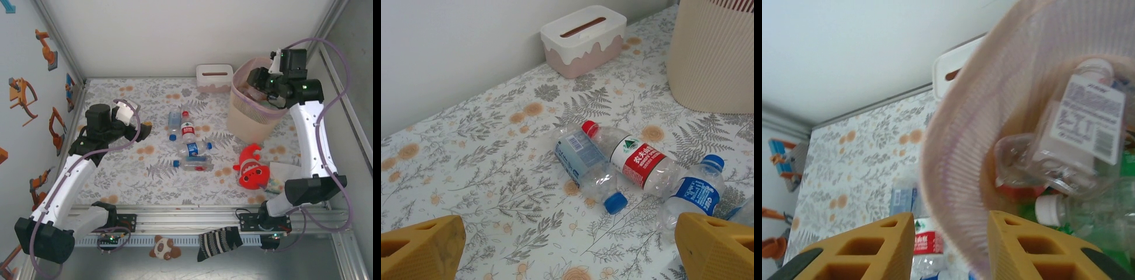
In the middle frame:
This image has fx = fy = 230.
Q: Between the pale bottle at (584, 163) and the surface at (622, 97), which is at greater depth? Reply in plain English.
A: Depth comparison of the pale bottle at (584, 163) and the surface at (622, 97): the farther is the surface at (622, 97).
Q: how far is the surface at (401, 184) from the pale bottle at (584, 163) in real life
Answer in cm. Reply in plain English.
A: The segment joining the pale bottle at (584, 163) and the surface at (401, 184) has a length of 33.5 cm.
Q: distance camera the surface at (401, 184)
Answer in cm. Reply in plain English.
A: The surface at (401, 184) has a depth from the camera of 41.2 cm.
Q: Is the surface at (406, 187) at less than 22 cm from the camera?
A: No
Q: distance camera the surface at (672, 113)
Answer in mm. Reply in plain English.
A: From the viewpoint of this photo, the surface at (672, 113) is 469 mm away.
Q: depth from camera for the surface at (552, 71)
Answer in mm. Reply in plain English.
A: Measured from the camera, the surface at (552, 71) is 578 mm away.
